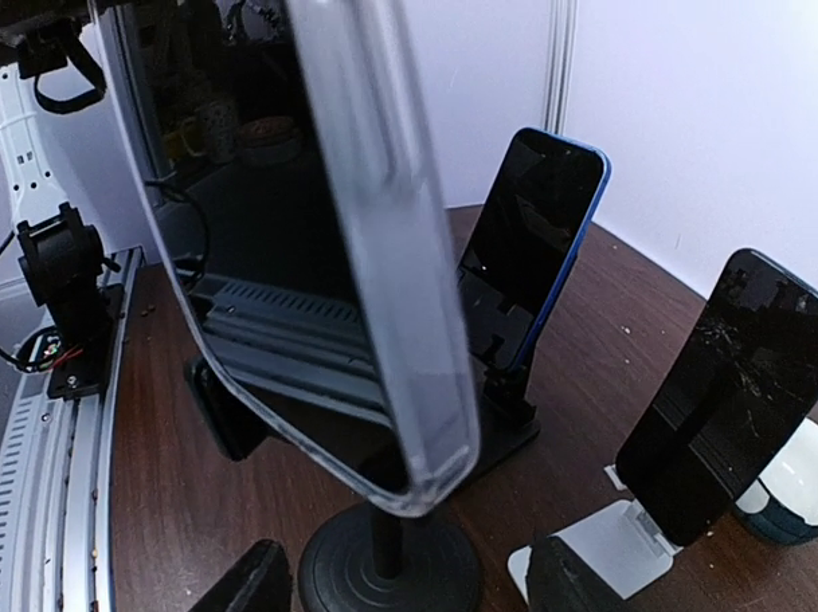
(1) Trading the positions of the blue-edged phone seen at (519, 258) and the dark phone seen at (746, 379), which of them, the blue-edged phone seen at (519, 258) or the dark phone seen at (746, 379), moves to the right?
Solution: The blue-edged phone
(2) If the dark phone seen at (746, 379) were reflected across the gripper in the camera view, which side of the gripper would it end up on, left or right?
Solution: Left
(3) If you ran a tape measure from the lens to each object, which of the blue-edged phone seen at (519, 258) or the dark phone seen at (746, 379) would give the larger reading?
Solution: The blue-edged phone
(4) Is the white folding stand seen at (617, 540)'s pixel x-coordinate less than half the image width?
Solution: No
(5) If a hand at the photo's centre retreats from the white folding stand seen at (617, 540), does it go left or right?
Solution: Left
